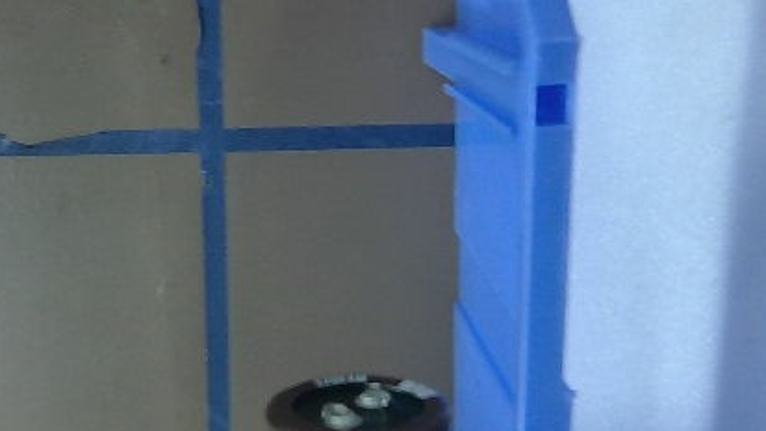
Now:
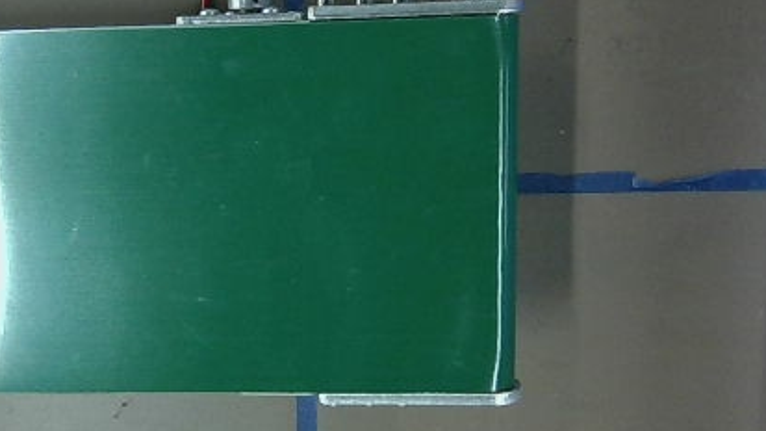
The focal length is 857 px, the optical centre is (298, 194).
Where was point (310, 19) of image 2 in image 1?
out of view
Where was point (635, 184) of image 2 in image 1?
[5, 147]
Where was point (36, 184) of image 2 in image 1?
out of view
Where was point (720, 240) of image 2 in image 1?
[108, 208]
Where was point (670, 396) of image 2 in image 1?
[75, 377]
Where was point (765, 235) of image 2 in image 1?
[156, 202]
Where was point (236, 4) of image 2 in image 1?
out of view
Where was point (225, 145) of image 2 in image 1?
out of view
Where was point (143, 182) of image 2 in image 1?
out of view
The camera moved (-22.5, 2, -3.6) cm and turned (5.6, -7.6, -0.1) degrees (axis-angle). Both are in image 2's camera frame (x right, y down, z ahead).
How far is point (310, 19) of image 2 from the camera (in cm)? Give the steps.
Same point in image 1: out of view, so can't triangulate
Depth by eye ≈ 32.4 cm
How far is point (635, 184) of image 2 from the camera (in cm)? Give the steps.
Same point in image 1: (5, 147)
Lens distortion: small
With the camera's turn undone = (5, 147) rotated by (-5.6, 7.6, 0.1) degrees = (127, 231)
Parallax in x = 127 − 635 = -508 px
Pixels from centre = 127 − 298 = -171 px
Depth = (focal length × move right − pixels from centre × move ahead) / parallax = (857 × (-22.5) − (-171) × (-3.6)) / (-508) = (-19282.5 − 615.6) / (-508) = -19898.1 / (-508) = 39.2 cm
